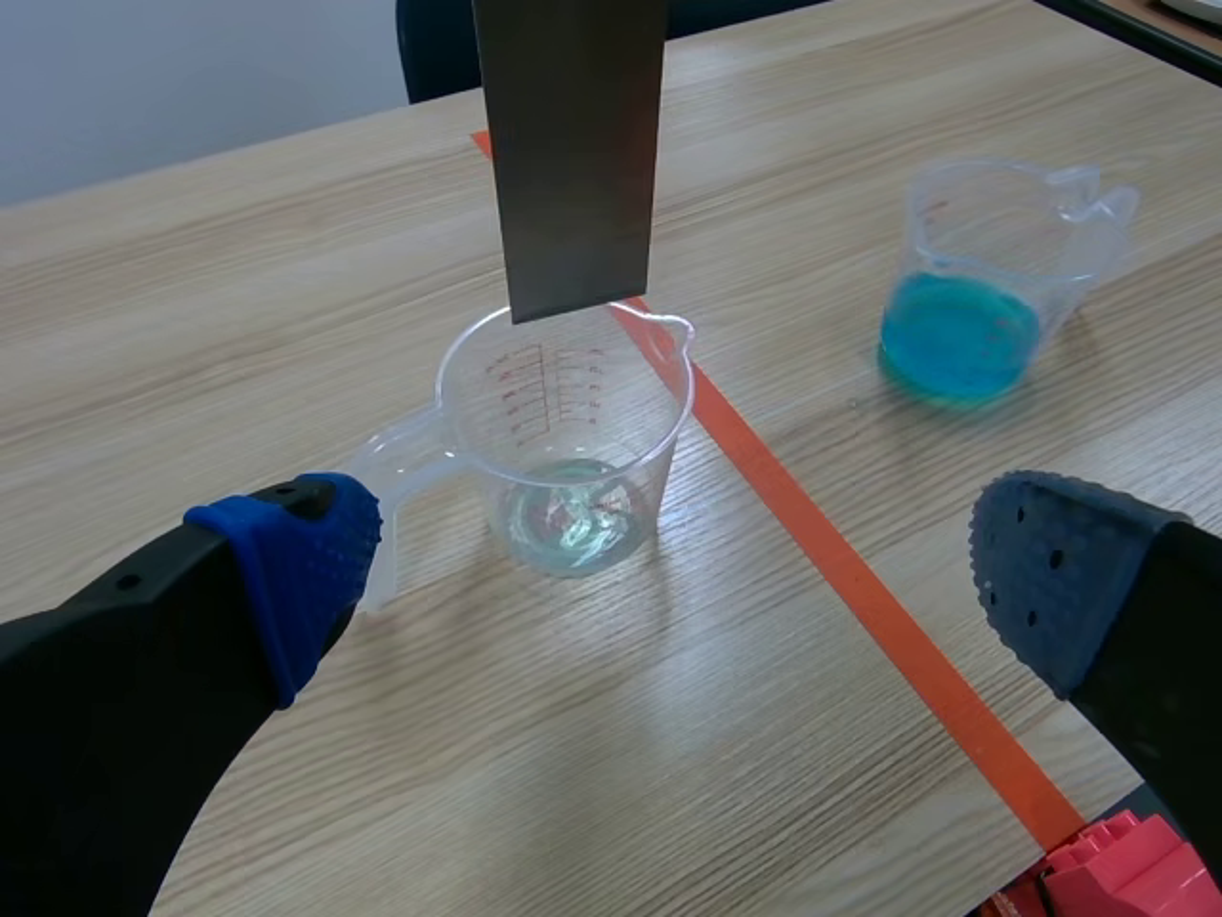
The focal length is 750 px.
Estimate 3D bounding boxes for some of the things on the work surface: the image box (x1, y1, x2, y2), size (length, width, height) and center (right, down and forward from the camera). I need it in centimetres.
- clear plastic measuring cup: [348, 304, 693, 611]; [13.9, 8.9, 8.7]; [-3.8, -0.2, 31.7] cm

